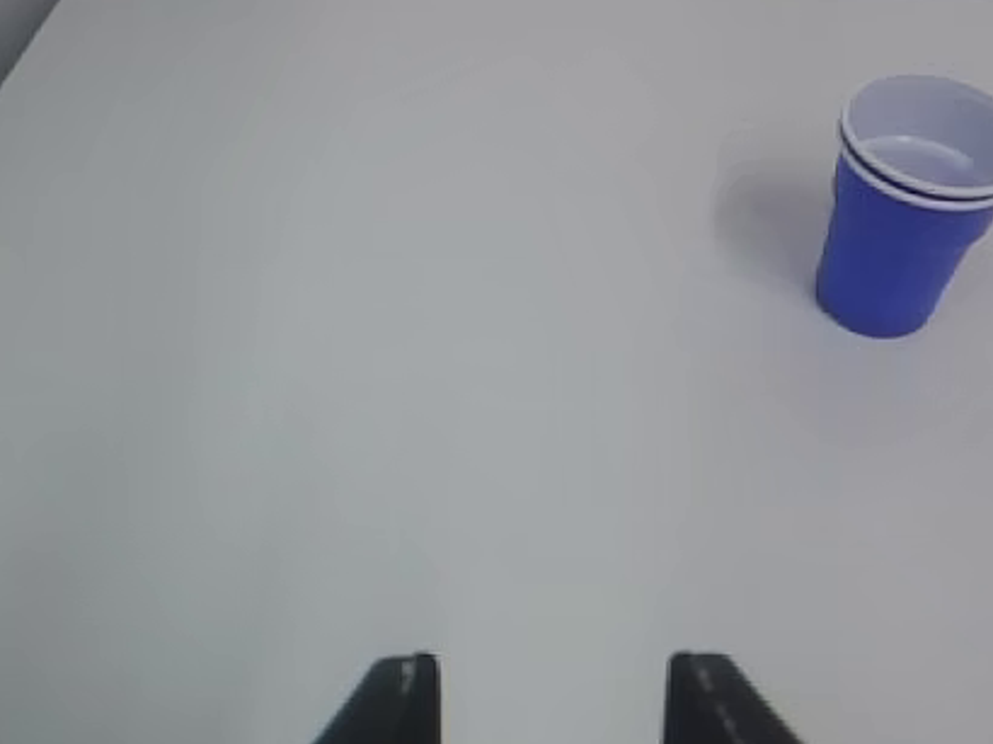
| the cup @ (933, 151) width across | 5.9 centimeters |
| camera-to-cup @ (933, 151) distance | 47.5 centimeters |
